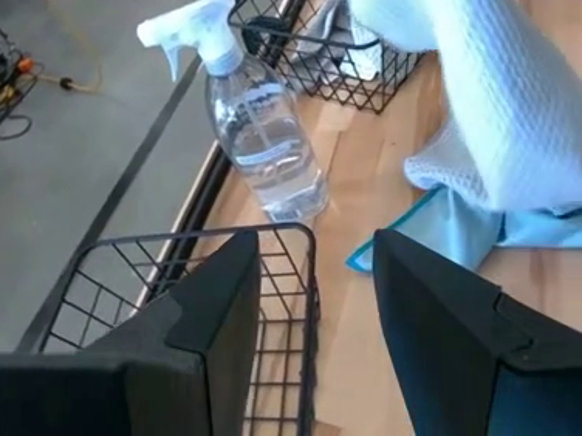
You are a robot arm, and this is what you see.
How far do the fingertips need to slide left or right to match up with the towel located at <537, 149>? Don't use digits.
One hundred sixty-six millimetres to the right.
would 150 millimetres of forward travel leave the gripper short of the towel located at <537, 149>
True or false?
True.
